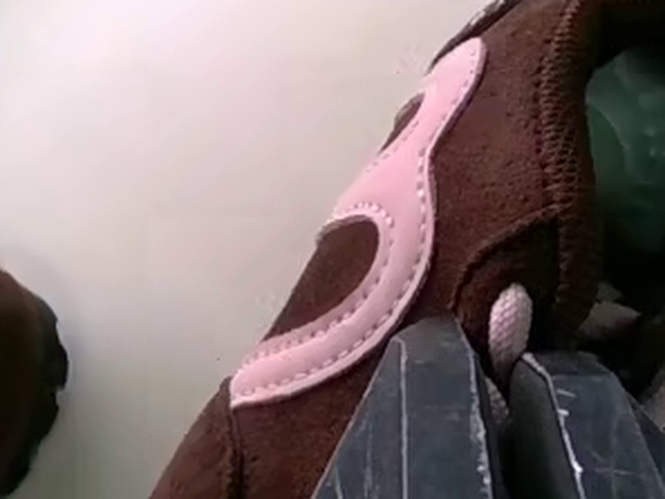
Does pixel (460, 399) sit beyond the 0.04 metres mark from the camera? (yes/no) yes
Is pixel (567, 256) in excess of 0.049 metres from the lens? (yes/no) yes
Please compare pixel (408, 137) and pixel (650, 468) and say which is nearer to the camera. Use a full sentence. Of pixel (408, 137) and pixel (650, 468), the lower depth value goes to pixel (650, 468).
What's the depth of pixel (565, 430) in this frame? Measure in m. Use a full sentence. Pixel (565, 430) is at a depth of 0.075 metres.
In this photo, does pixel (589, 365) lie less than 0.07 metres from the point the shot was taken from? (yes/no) no
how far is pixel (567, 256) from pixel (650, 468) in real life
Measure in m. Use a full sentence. Taking depth into account, pixel (650, 468) and pixel (567, 256) are 0.037 metres apart.
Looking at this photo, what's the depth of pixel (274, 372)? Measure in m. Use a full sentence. Pixel (274, 372) lies at roughly 0.120 metres from the camera.
